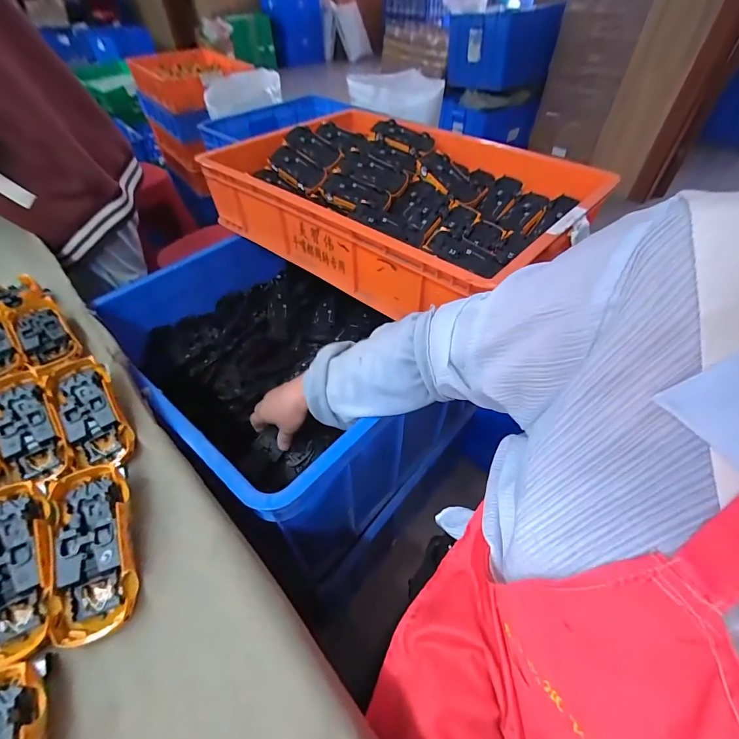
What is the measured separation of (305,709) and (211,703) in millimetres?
63

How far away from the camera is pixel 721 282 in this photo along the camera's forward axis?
0.506ft

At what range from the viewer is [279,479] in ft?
1.823

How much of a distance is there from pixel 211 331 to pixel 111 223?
0.295 meters

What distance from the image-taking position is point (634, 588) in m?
0.183

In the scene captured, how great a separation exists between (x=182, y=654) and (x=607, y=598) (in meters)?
0.279

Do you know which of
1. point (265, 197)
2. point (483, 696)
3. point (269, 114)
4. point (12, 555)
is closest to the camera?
point (12, 555)

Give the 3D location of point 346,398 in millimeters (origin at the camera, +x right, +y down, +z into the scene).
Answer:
(-28, 35, 450)

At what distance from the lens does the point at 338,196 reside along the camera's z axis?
63.9cm

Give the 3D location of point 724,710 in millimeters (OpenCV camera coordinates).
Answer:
(141, 135, 150)

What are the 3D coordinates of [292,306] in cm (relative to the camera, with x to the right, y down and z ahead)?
(-15.4, -12.6, 75.6)

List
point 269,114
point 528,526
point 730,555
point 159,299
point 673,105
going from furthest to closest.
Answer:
point 673,105 > point 269,114 > point 159,299 > point 528,526 > point 730,555

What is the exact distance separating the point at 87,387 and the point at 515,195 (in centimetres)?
66.9

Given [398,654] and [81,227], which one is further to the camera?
[81,227]

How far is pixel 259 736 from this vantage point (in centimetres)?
23.9

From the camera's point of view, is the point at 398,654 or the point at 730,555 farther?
the point at 398,654

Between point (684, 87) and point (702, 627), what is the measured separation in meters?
2.059

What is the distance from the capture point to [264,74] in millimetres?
1421

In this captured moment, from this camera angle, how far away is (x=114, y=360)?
1.520ft

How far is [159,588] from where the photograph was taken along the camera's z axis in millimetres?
300

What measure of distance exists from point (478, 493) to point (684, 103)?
5.869ft

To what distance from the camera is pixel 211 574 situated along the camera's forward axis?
30.8 centimetres

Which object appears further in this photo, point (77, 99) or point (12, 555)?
point (77, 99)
